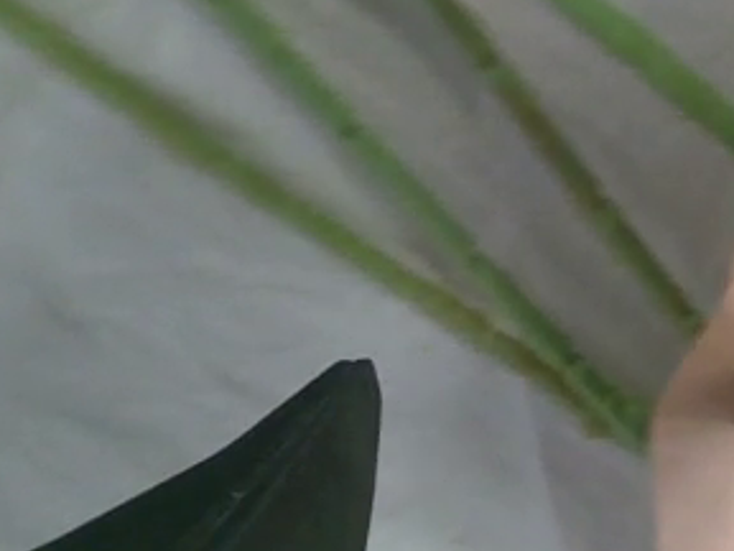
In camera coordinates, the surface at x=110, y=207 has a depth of 19 cm.
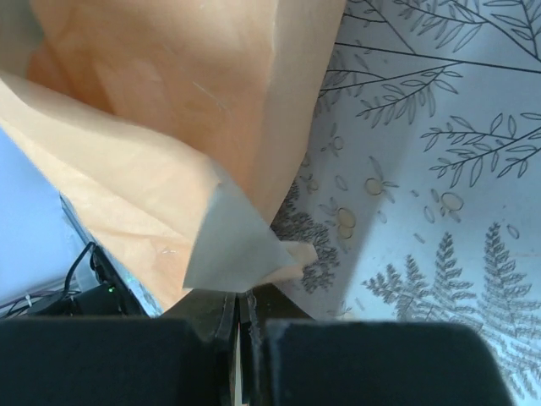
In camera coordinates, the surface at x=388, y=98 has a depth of 15 cm.
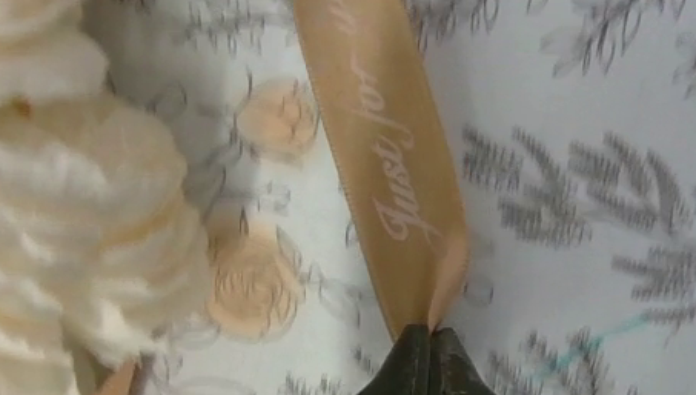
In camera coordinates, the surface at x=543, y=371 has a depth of 14 cm.
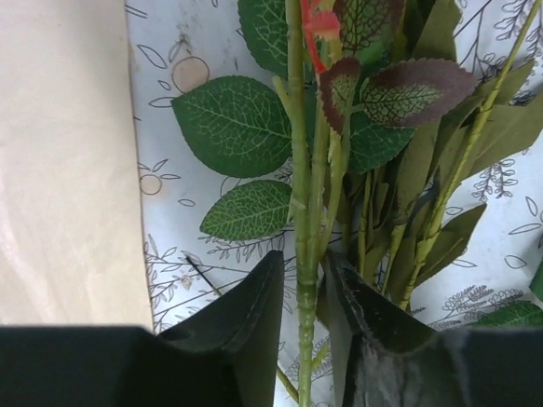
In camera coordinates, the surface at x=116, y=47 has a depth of 13 cm.
